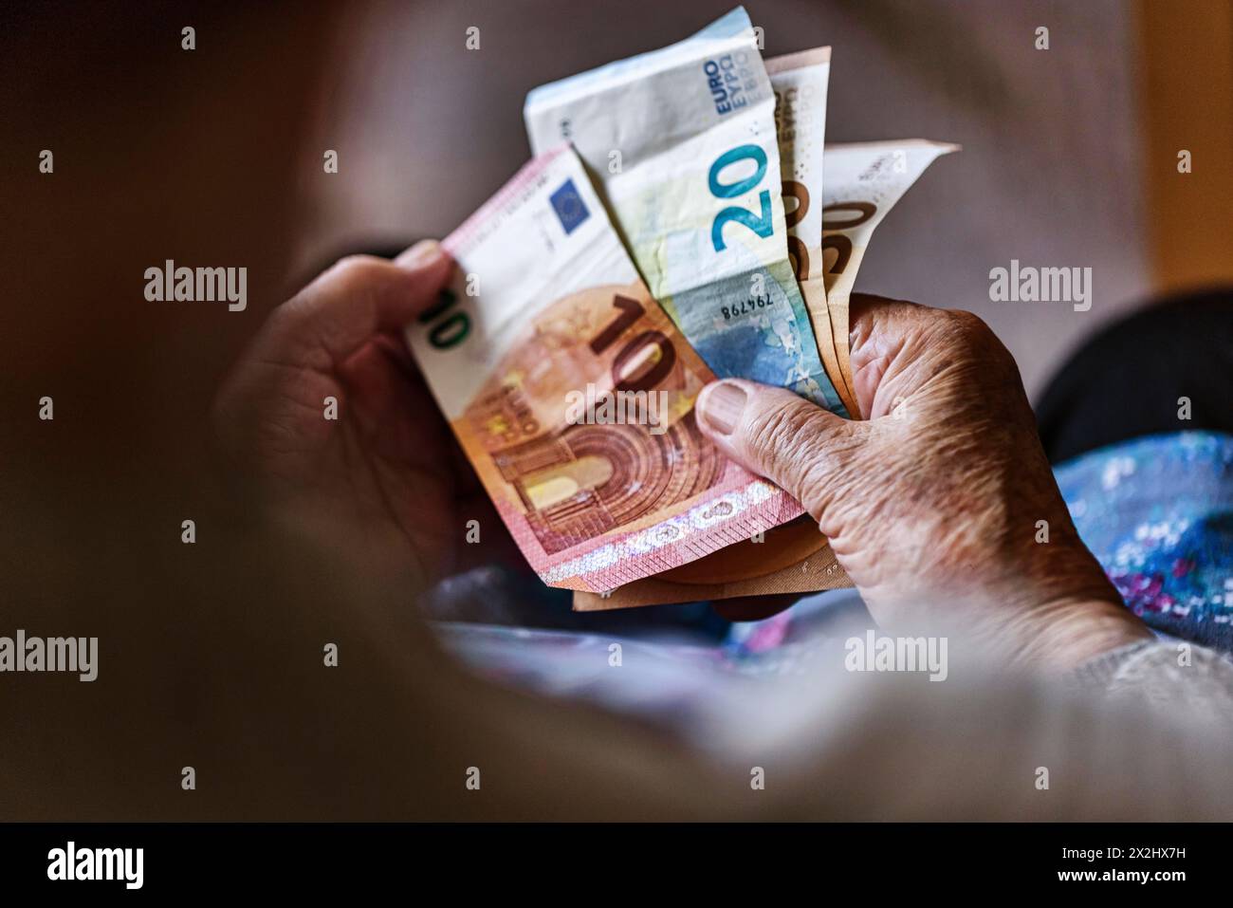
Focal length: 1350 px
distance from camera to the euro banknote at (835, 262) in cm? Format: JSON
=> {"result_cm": 31.8}
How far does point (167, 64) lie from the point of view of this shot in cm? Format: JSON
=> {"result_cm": 33.6}
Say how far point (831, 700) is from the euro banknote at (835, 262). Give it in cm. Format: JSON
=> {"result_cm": 10.4}
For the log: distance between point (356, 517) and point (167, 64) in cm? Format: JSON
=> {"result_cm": 12.2}
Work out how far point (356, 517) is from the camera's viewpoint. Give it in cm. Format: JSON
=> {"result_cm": 34.9}
